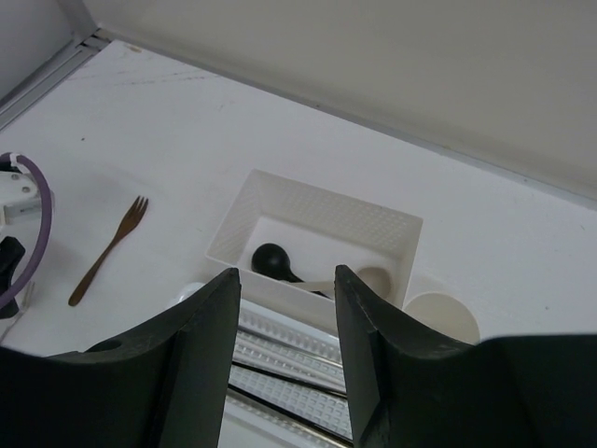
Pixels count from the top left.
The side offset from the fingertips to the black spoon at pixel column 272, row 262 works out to 2.7 centimetres left.
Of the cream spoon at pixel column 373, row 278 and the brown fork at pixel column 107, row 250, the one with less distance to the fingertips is the cream spoon.
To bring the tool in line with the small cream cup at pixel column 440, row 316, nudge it right.
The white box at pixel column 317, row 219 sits 31.7 centimetres from the gripper's fingertips.
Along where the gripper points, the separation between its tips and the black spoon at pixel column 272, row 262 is 16.8 centimetres.
